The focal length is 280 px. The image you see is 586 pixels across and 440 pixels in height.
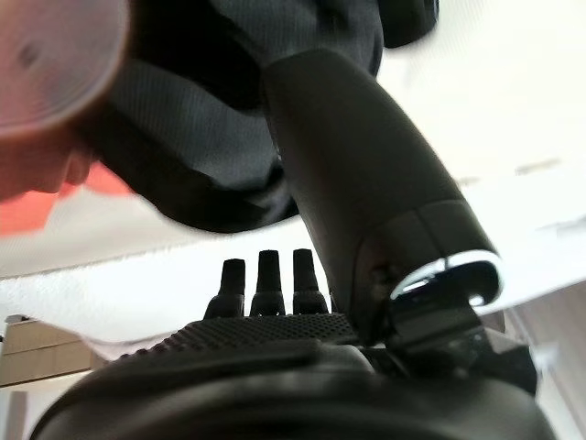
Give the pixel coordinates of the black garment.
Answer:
(182,137)

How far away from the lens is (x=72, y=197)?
245 mm
